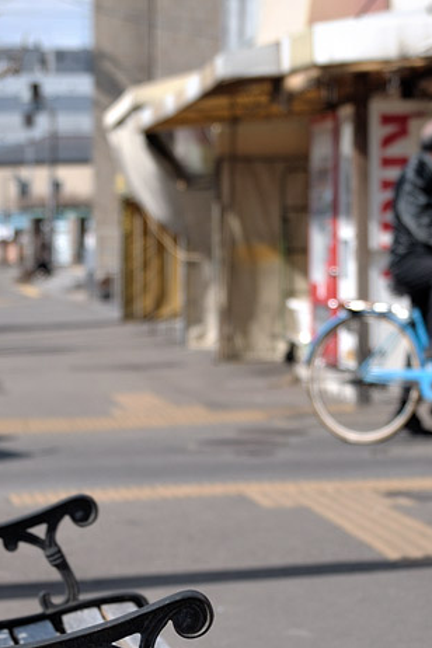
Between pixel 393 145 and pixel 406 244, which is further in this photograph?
pixel 393 145

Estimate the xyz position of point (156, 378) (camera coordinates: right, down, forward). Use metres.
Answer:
(-0.66, 0.60, 19.07)

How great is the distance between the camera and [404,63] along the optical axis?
13.0 metres

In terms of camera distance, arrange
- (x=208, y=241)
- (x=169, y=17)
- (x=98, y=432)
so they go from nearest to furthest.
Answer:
(x=98, y=432)
(x=208, y=241)
(x=169, y=17)

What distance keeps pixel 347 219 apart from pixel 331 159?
1186mm

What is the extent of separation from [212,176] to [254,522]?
48.4ft

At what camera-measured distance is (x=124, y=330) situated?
30.4m

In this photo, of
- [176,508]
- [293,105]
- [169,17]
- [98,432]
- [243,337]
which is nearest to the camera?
[176,508]

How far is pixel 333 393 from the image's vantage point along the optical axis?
1569cm

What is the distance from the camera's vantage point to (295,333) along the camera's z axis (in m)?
20.2

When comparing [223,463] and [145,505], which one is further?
[223,463]

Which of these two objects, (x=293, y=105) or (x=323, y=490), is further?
(x=293, y=105)

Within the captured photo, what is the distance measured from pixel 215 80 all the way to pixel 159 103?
486 cm

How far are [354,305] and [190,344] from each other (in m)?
13.2

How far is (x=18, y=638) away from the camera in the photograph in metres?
4.10

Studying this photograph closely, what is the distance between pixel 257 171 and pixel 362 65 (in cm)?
724

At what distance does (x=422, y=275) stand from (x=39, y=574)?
4.58 m

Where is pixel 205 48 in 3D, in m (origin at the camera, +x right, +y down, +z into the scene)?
(-0.27, -7.26, 45.82)

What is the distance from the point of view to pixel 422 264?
37.7ft

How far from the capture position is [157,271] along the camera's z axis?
32.5 metres

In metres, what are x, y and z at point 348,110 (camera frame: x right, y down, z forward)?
(1.23, -1.98, 16.07)

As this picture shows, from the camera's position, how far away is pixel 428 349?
11.4 metres

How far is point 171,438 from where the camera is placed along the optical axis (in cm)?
1290
